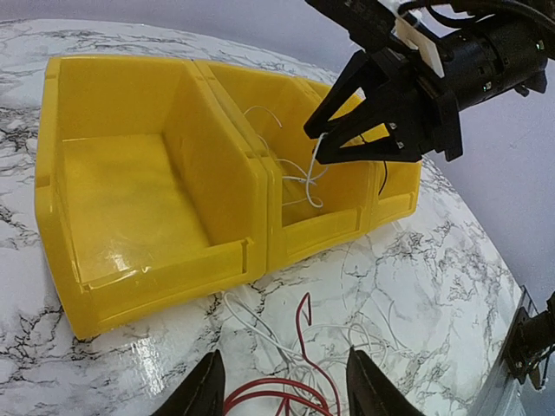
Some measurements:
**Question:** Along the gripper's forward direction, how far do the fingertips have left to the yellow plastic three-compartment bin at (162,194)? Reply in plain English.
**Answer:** Around 13.9 centimetres to go.

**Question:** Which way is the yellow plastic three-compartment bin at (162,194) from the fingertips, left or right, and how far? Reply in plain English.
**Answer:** I'd say 9.5 centimetres to the left.

